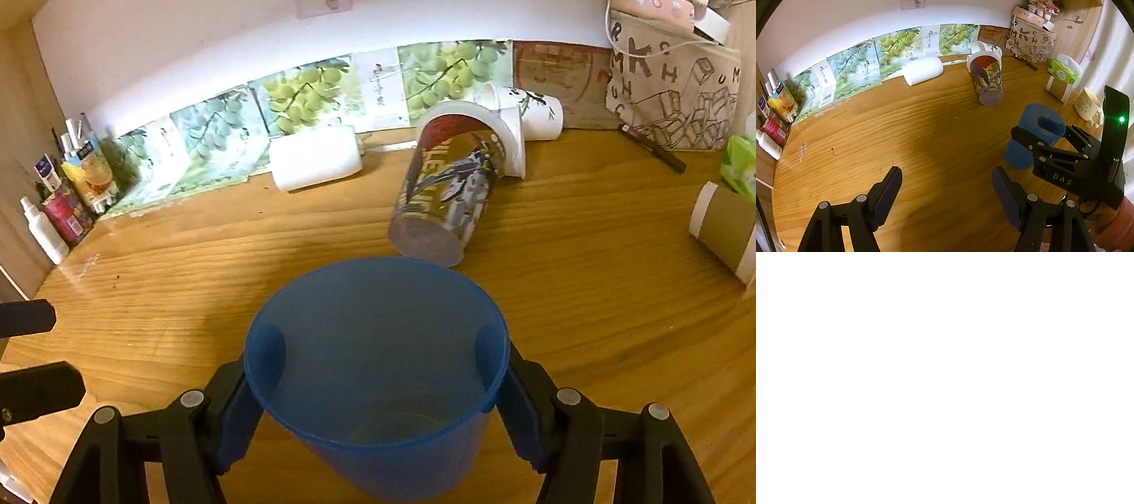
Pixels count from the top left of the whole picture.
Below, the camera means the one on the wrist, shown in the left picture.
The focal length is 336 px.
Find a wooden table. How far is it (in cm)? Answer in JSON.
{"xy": [594, 292], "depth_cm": 20.1}
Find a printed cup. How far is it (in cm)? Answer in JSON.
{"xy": [445, 195], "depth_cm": 21.1}
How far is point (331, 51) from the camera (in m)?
0.389
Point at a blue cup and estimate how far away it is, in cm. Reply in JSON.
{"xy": [377, 379], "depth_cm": 11.7}
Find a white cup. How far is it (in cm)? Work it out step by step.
Pixel: (317, 164)
Endpoints: (269, 168), (360, 146)
Span in the image = √((360 - 269)² + (168 - 146)²) = 94 px
Real span ≈ 9.6 cm
Depth = focal length × real span / span in the image = 336 × 9.6 / 94 = 34.3 cm
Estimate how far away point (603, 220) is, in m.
0.247
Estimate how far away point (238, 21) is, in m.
0.350
